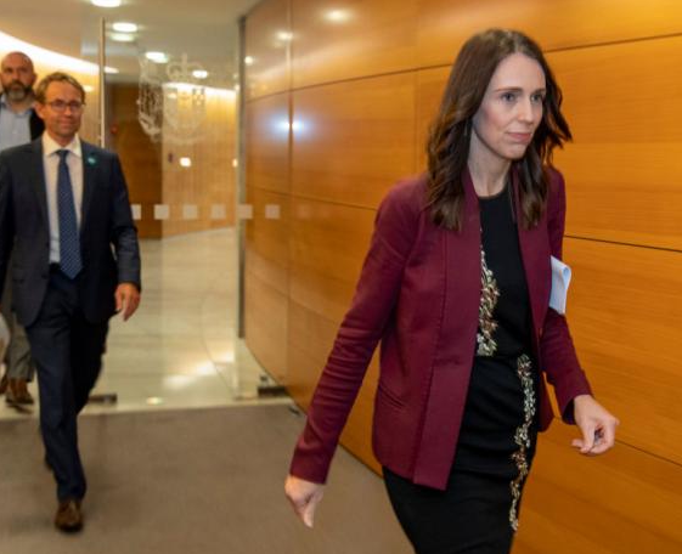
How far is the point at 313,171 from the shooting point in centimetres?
545

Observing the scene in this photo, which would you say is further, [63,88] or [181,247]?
[181,247]

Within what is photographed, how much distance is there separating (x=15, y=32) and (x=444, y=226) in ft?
18.4

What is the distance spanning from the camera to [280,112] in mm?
5843

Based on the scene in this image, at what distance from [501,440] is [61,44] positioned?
5.00 meters

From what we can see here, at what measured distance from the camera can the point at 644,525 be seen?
297 cm

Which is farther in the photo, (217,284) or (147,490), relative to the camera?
(217,284)

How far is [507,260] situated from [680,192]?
1.01 metres

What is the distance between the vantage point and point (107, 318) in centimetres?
408

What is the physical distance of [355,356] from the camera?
6.50ft

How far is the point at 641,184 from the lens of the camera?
2894mm

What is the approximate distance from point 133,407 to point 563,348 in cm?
410

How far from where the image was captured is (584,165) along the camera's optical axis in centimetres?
312

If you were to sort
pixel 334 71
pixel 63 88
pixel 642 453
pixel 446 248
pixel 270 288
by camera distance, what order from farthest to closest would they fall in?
pixel 270 288 > pixel 334 71 > pixel 63 88 > pixel 642 453 > pixel 446 248

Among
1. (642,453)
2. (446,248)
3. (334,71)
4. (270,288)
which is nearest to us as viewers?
(446,248)

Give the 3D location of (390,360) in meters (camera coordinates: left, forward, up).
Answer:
(-0.10, 2.02, -0.17)

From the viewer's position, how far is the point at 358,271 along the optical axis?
4853 mm

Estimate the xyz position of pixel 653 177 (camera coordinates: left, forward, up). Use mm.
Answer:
(-903, 2850, 286)

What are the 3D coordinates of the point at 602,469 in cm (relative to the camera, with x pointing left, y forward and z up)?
(-83, 313, -61)

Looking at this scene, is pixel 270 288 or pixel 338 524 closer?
pixel 338 524

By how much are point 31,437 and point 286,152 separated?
85.1 inches

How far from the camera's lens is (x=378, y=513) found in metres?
4.21

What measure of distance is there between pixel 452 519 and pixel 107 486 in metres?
2.88
